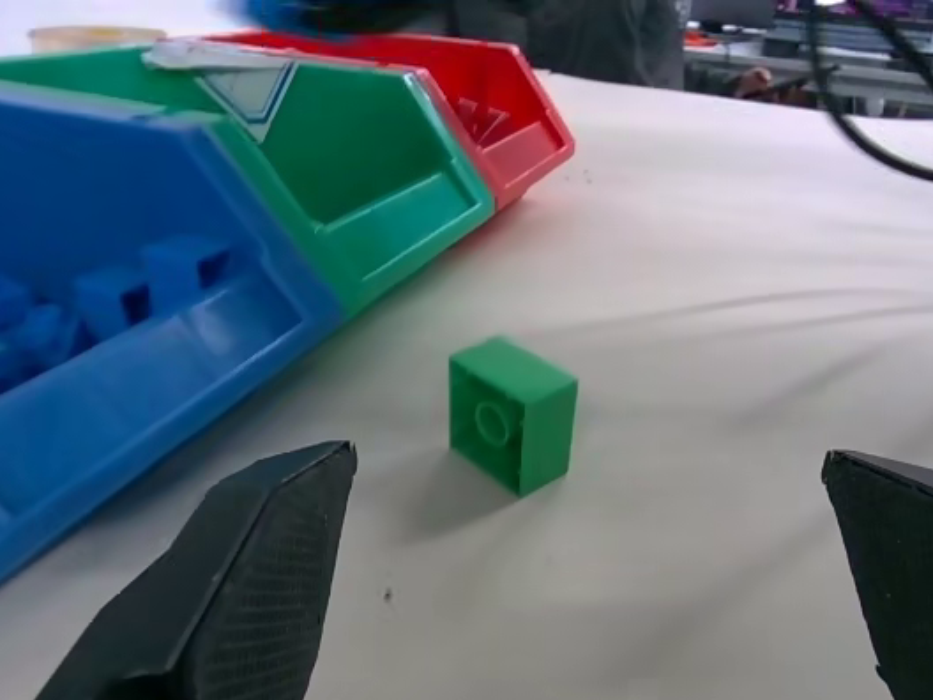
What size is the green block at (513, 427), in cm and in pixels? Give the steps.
Actual size ≈ 4.1 cm
Edges: (513, 343), (513, 492)
Apparent size = 492 - 343 = 149 px
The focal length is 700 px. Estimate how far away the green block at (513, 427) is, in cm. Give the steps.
Distance = focal length × actual size / apparent size = 700 × 4.1 / 149 = 19.3 cm
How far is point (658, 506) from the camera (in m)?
0.191
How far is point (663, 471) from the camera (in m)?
0.203
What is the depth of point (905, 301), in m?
0.316
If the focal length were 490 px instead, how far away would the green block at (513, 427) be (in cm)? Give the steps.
Distance = focal length × actual size / apparent size = 490 × 4.1 / 149 = 13.5 cm
